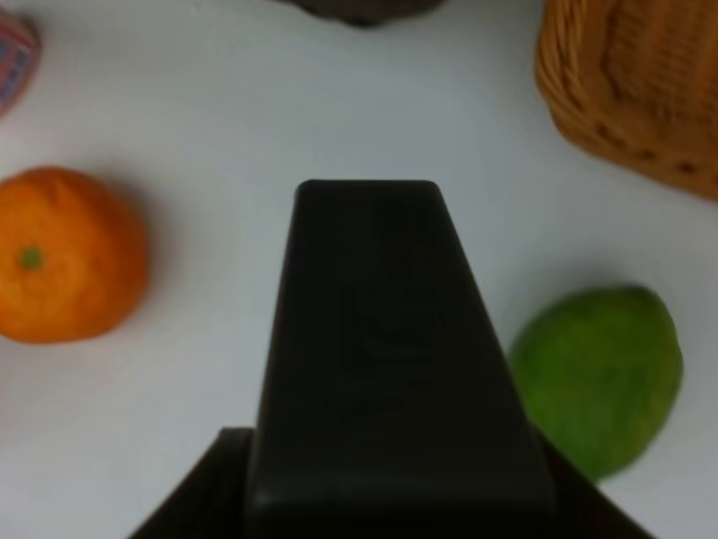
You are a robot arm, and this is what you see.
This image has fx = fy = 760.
Query: What's the depth of the spot at pixel column 456, row 61 in this frame in centimetres? Roughly is fine. Just the number.
Result: 36
Query: Estimate, in the real 3D scene, the distance from the spot at pixel column 456, row 61 to the green lime seen at column 597, row 375. Measure in centimetres. Roughly is fine. Just the number.
Result: 16
Query: Which is at less depth: the orange seen at column 53, row 255 or the spot at pixel column 100, row 505?
Result: orange seen at column 53, row 255
Query: the depth at the green lime seen at column 597, row 375 in centimetres? Roughly is fine. Just the number.
Result: 29
Query: Estimate how far the spot at pixel column 131, row 144 lies from the orange seen at column 53, row 255 in the physical scene. Measure in centimetres. Roughly is fine. Just the number.
Result: 8
Query: So how far is the spot at pixel column 651, row 299 from the spot at pixel column 525, row 48 in centimetres? Roughly is fine. Just the number.
Result: 13
